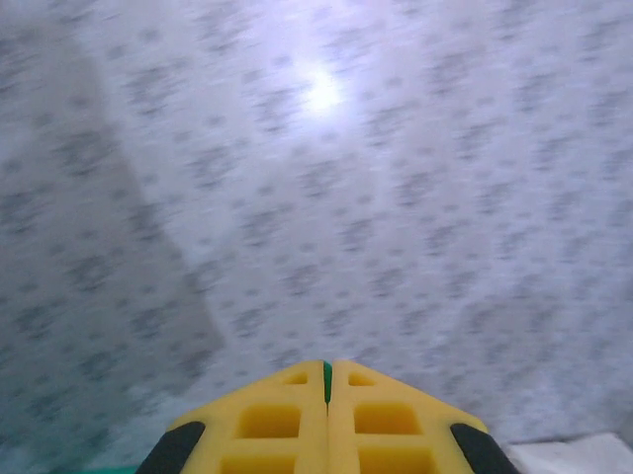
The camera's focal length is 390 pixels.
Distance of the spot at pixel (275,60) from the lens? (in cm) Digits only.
36.4
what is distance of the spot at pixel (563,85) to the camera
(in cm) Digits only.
44.9
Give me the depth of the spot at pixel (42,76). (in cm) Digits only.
32.5
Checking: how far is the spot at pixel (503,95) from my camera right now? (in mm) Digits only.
436
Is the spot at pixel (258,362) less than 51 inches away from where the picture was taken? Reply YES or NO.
YES
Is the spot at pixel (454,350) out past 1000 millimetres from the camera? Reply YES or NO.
NO
